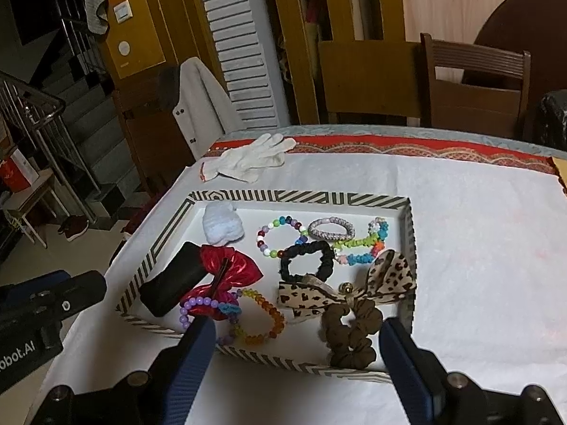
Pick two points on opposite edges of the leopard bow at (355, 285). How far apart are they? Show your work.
True size: about 12.6 cm
Edge pixels: (287, 307), (411, 269)
Size in pixels = sqrt((411 - 287)^2 + (307 - 269)^2) = 130 px
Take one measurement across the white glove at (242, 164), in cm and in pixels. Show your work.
True size: about 19.1 cm
Edge pixels: (205, 181), (296, 142)
Size in pixels = sqrt((296 - 205)^2 + (181 - 142)^2) = 99 px
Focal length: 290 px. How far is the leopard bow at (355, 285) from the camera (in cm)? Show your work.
Distance = focal length * true size / size in pixels = 290 * 12.6 / 130 = 28.1 cm
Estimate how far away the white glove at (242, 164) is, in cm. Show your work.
Distance = focal length * true size / size in pixels = 290 * 19.1 / 99 = 55.9 cm
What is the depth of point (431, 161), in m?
0.461
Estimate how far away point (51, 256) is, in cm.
178.9
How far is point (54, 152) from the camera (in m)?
1.612
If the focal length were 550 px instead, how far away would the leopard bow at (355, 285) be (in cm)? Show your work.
Distance = focal length * true size / size in pixels = 550 * 12.6 / 130 = 53.3 cm
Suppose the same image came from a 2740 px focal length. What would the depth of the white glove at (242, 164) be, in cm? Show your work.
Distance = focal length * true size / size in pixels = 2740 * 19.1 / 99 = 528.6 cm
